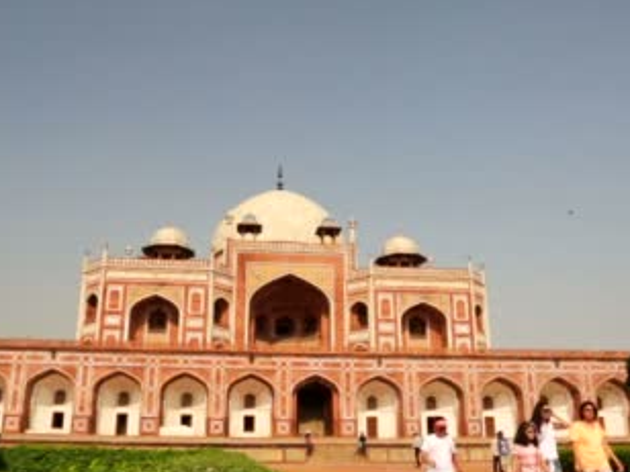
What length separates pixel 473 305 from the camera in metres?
36.4

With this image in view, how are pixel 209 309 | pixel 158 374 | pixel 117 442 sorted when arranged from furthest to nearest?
1. pixel 209 309
2. pixel 158 374
3. pixel 117 442

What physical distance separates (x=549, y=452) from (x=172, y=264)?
28761 mm

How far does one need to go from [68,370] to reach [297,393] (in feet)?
36.3

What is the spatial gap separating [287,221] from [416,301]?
11.0 metres

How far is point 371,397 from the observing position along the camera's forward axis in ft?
100

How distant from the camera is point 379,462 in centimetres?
2467

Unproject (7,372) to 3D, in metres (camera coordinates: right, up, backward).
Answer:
(-13.73, -6.16, -27.46)

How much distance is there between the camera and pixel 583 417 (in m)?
7.80

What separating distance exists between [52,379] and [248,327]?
35.9 feet

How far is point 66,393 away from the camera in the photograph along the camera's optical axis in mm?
28943

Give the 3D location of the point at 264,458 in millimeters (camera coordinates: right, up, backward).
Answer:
(-1974, -8811, -24160)

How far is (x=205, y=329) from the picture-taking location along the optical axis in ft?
111

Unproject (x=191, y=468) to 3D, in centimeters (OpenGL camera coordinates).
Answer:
(-134, -253, -662)

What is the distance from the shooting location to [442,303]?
3626 centimetres

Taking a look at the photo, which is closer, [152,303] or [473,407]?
[473,407]

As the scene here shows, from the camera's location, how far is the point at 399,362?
29717 millimetres

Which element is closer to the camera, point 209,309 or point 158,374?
point 158,374

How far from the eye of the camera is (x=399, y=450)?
25.7 metres

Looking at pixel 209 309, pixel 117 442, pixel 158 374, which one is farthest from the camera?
pixel 209 309

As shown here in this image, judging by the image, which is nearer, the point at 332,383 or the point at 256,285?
the point at 332,383

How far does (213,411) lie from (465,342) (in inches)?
601

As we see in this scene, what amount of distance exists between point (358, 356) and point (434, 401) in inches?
190
